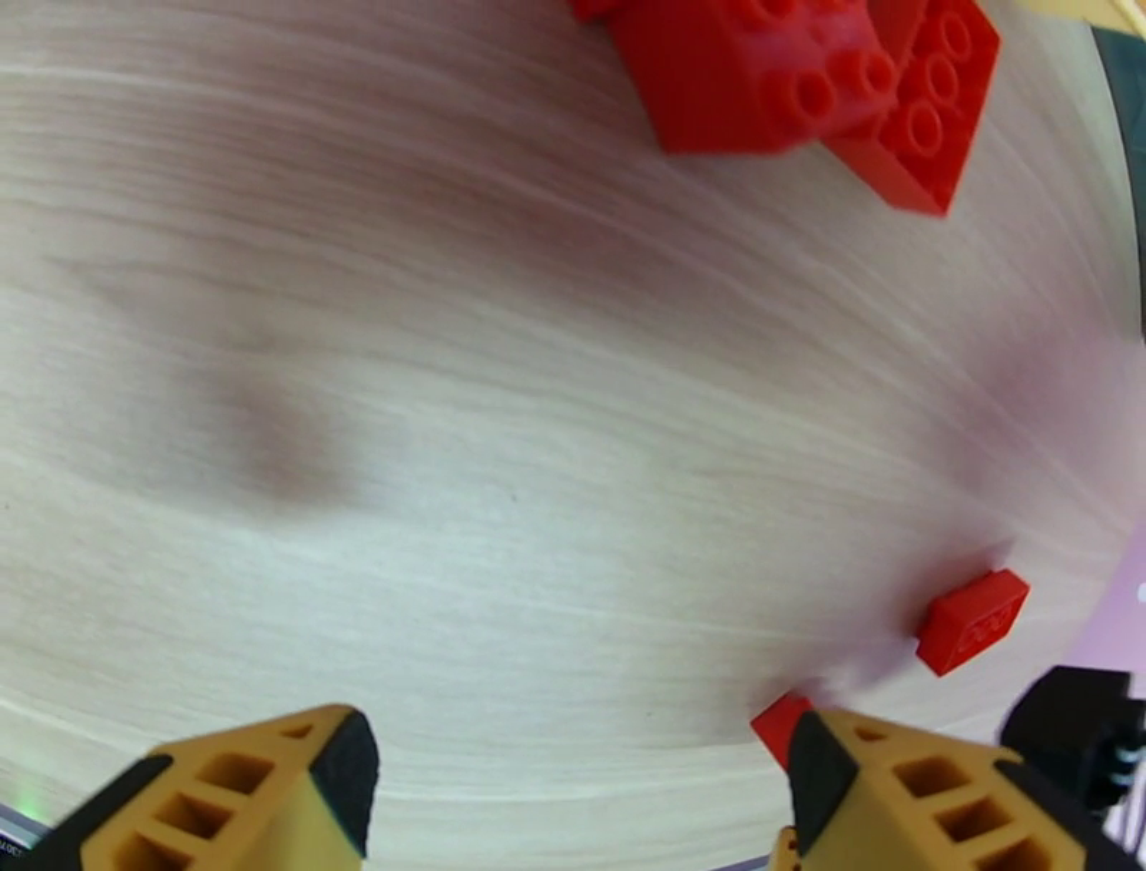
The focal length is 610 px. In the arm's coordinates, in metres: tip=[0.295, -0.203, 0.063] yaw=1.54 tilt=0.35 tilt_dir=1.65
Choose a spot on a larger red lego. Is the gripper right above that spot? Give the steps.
Larger red lego: at (964, 621)
Where the gripper would land: (503, 560)
Offset right in the image ~ 0.182 m
Offset up in the image ~ -0.068 m
Image right, in the arm's axes = (cos(yaw), sin(yaw)) = (cos(1.54), sin(1.54)) = (0.031, 1.000)
Image up, in the arm's axes = (-sin(yaw), cos(yaw)) = (-1.000, 0.031)
Move = offset right * image right + offset up * image up = 0.182 * (0.031, 1.000) + (-0.068) * (-1.000, 0.031) = (0.074, 0.180) m
Target = tip + move = (0.295, -0.203) + (0.074, 0.180) = (0.369, -0.023) m
Distance to move = sqrt(0.074**2 + 0.180**2) = 0.195 m
Lined up (within 0.02 m)? 0.195 >= 0.02, so no
